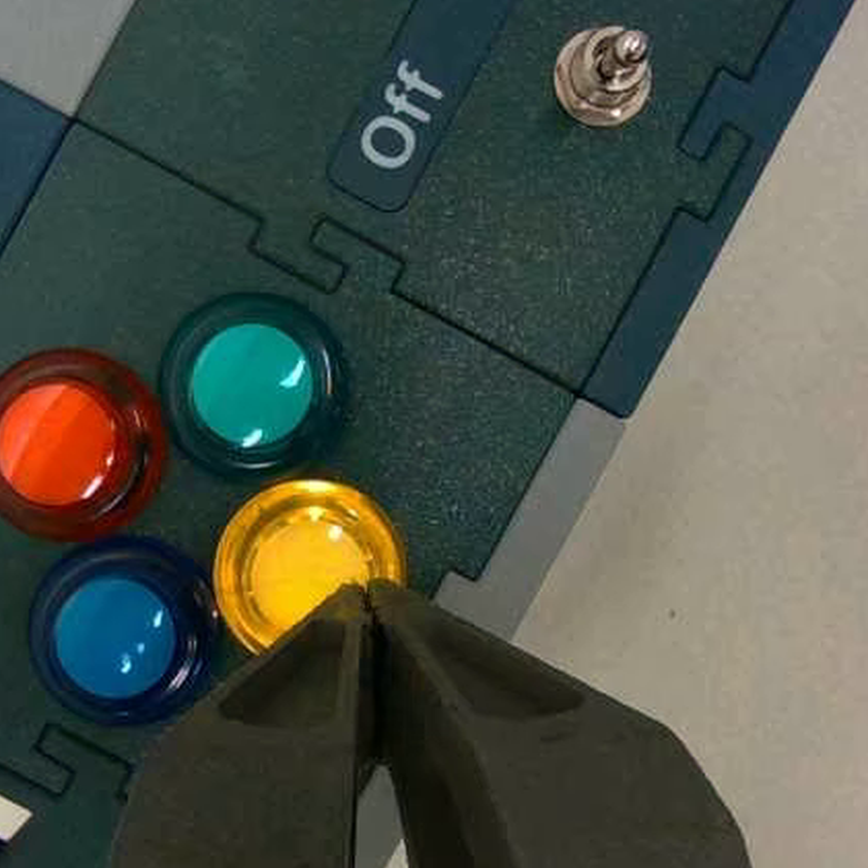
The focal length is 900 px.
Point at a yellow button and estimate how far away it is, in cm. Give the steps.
Position in the image: (312, 541)
Opposite edges: (217, 593), (382, 513)
Size in the image = √((382 - 217)² + (593 - 513)²) = 183 px
Physical size ≈ 3.2 cm
Distance = focal length × physical size / size in the image = 900 × 3.2 / 183 = 15.7 cm
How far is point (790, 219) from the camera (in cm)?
24.4
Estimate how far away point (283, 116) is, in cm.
15.5
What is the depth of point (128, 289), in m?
0.155
